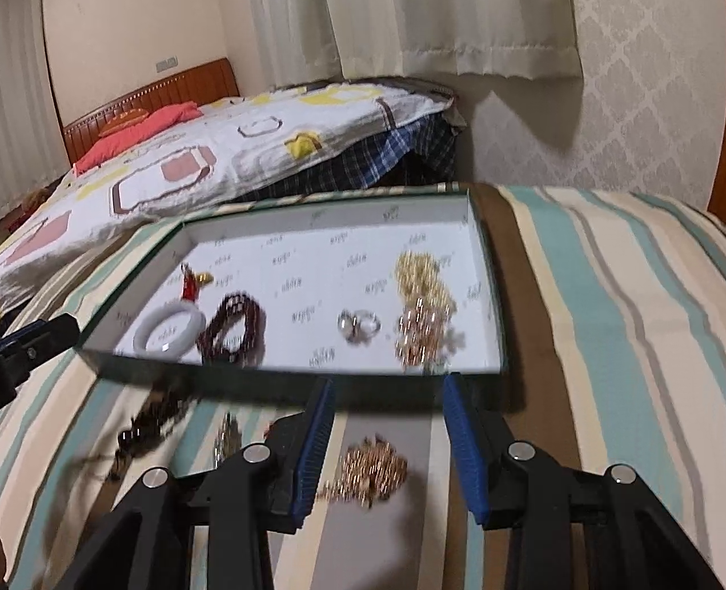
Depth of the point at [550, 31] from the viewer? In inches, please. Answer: 19.2 inches
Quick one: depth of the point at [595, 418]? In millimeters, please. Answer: 150 millimeters
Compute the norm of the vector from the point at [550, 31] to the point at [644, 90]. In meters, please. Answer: 0.228 meters
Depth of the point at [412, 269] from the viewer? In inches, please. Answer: 10.1 inches
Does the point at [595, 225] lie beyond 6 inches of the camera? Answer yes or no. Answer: yes
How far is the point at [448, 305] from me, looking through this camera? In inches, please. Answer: 9.3 inches
